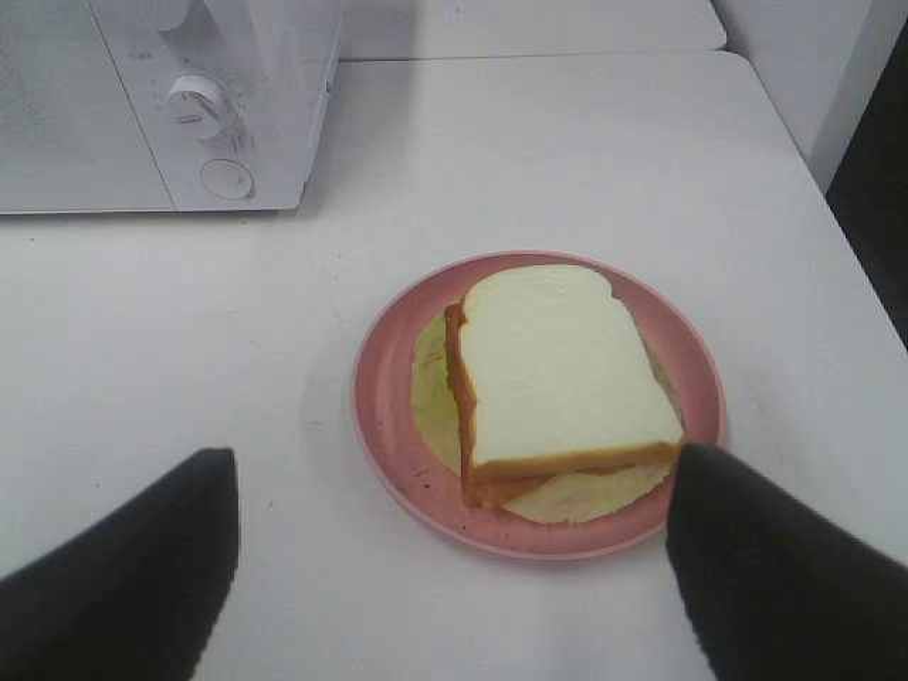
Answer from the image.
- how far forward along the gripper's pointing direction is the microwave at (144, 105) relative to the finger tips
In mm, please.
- about 385 mm
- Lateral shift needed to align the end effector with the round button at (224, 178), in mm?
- 155 mm to the left
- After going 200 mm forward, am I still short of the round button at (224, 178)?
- yep
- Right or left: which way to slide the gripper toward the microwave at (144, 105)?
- left
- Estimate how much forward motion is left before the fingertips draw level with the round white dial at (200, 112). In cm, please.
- about 36.6 cm
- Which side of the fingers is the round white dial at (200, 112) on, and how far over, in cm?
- 15.2 cm to the left
